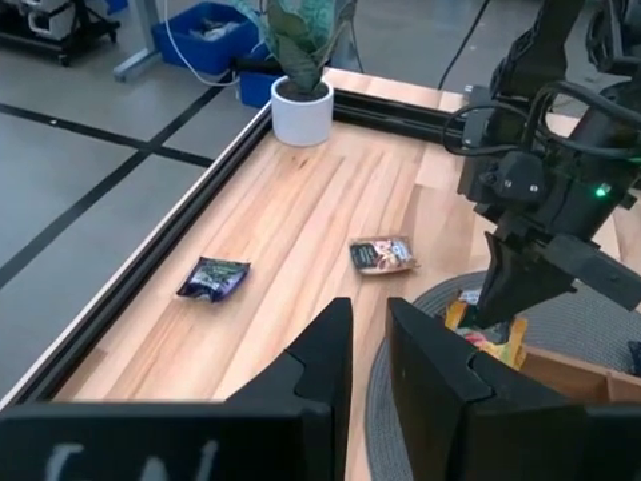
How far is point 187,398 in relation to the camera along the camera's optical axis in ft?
1.30

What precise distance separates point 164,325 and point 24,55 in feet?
10.21

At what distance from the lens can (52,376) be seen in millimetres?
393

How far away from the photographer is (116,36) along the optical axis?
9.770 ft

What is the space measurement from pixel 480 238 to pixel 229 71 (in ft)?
7.77

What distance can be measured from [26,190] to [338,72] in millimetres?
1656

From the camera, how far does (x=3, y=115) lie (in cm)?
225.9

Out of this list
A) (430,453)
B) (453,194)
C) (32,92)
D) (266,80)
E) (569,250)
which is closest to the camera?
(430,453)

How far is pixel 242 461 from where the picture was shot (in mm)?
35

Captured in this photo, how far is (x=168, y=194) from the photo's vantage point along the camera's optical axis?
187.5 centimetres

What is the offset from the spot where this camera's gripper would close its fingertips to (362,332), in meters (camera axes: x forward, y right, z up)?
(0.342, 0.031, -0.076)

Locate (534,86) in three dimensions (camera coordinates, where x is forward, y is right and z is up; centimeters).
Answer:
(58.1, 29.3, 21.1)

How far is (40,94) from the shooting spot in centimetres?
242.1

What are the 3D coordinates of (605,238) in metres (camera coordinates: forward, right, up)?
(0.561, 0.379, 0.003)

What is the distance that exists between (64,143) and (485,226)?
7.116 ft

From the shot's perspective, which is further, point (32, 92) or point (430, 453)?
point (32, 92)

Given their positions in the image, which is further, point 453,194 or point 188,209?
point 453,194

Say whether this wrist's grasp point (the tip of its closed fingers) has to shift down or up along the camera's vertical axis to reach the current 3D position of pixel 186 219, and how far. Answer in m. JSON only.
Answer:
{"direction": "up", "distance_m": 0.046}

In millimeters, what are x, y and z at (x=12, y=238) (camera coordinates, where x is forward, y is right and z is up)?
(1668, -1178, 7)

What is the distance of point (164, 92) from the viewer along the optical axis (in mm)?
2488

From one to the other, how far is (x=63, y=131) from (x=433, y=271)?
2.27 m

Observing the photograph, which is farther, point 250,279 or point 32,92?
point 32,92

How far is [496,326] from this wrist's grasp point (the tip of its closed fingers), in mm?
305

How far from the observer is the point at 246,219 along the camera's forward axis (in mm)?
561

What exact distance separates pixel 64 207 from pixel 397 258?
5.667ft

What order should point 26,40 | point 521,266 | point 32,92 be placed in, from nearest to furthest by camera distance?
point 521,266 < point 32,92 < point 26,40

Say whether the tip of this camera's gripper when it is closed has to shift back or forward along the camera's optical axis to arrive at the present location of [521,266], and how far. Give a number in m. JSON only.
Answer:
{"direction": "forward", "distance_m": 0.211}
